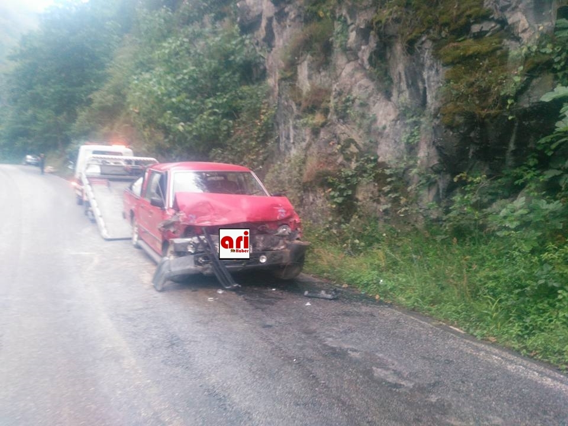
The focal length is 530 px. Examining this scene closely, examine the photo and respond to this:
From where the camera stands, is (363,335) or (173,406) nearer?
(173,406)

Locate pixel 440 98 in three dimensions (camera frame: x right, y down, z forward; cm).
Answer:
(256, -187, 866)

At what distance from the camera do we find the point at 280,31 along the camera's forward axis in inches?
603

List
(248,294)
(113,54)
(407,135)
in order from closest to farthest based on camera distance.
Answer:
1. (248,294)
2. (407,135)
3. (113,54)

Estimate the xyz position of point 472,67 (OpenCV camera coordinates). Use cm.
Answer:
(296, -228, 832)

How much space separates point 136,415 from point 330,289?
14.7 feet

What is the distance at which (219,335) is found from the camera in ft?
19.9

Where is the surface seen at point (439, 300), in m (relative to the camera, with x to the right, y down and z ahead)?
(2.11, 1.19, 7.22)

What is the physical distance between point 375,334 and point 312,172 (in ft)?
18.3

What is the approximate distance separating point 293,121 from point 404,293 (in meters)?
6.87

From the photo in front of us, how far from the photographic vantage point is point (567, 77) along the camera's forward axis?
7.36m

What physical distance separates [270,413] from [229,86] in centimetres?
1349

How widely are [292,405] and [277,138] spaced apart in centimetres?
1074

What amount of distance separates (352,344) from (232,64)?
12.8 metres

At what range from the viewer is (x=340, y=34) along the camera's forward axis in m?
11.9

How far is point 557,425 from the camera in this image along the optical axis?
4188mm

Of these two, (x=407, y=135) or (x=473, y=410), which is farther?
(x=407, y=135)

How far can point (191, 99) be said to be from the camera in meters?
16.1

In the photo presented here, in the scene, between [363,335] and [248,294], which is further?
[248,294]

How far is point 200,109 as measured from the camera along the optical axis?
15953mm

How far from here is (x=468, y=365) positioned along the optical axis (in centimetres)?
535

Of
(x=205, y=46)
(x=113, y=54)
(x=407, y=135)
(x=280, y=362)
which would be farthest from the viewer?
(x=113, y=54)

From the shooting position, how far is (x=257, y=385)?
479cm
